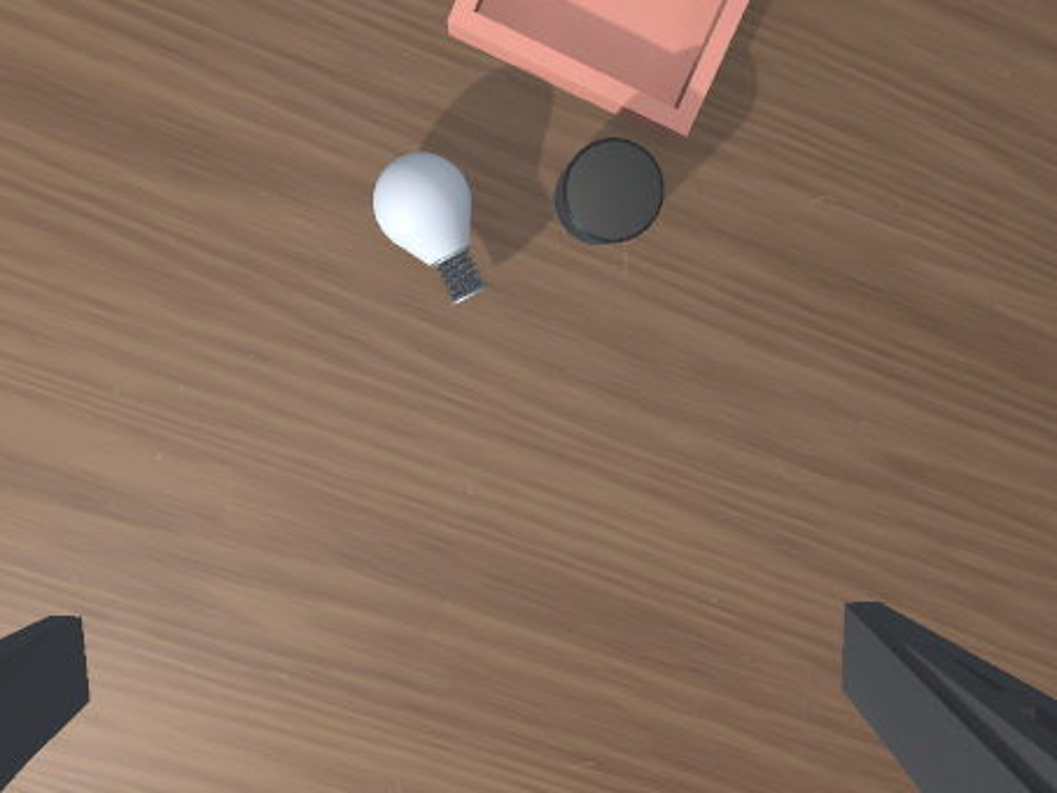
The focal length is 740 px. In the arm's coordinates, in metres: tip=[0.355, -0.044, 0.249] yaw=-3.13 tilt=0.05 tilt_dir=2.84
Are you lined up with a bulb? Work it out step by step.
Bulb: at (430, 218)
Where the gripper would land: (475, 403)
Gap right in the image ≈ -0.012 m
Gap up in the image ≈ 0.072 m
Image right, in the arm's axes = (cos(yaw), sin(yaw)) = (cos(-3.13), sin(-3.13)) = (-1.000, -0.012)
Image up, in the arm's axes = (-sin(yaw), cos(yaw)) = (0.012, -1.000)
Move = gap right × image right + gap up × image up = -0.012 × (-1.000, -0.012) + 0.072 × (0.012, -1.000) = (0.013, -0.072) m
Target = tip + move = (0.355, -0.044) + (0.013, -0.072) = (0.368, -0.116) m
Distance to move = √(0.013² + (-0.072)²) = 0.073 m
Lined up (within 0.02 m)? 0.073 ≥ 0.02, so no
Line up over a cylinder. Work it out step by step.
Cylinder: at (610, 192)
Where the gripper would land: (475, 403)
Gap right in the image ≈ 0.050 m
Gap up in the image ≈ 0.079 m
Image right, in the arm's axes = (cos(yaw), sin(yaw)) = (cos(-3.13), sin(-3.13)) = (-1.000, -0.012)
Image up, in the arm's axes = (-sin(yaw), cos(yaw)) = (0.012, -1.000)
Move = gap right × image right + gap up × image up = 0.050 × (-1.000, -0.012) + 0.079 × (0.012, -1.000) = (-0.049, -0.080) m
Target = tip + move = (0.355, -0.044) + (-0.049, -0.080) = (0.306, -0.124) m
Distance to move = √((-0.049)² + (-0.080)²) = 0.094 m
Lined up before moving (within 0.02 m)? 0.094 ≥ 0.02, so no
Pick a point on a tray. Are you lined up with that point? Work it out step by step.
Tray: at (612, 24)
Where the gripper would land: (475, 403)
Gap right in the image ≈ 0.057 m
Gap up in the image ≈ 0.144 m
Image right, in the arm's axes = (cos(yaw), sin(yaw)) = (cos(-3.13), sin(-3.13)) = (-1.000, -0.012)
Image up, in the arm's axes = (-sin(yaw), cos(yaw)) = (0.012, -1.000)
Move = gap right × image right + gap up × image up = 0.057 × (-1.000, -0.012) + 0.144 × (0.012, -1.000) = (-0.055, -0.145) m
Target = tip + move = (0.355, -0.044) + (-0.055, -0.145) = (0.300, -0.189) m
Distance to move = √((-0.055)² + (-0.145)²) = 0.155 m
Lined up (within 0.02 m)? 0.155 ≥ 0.02, so no
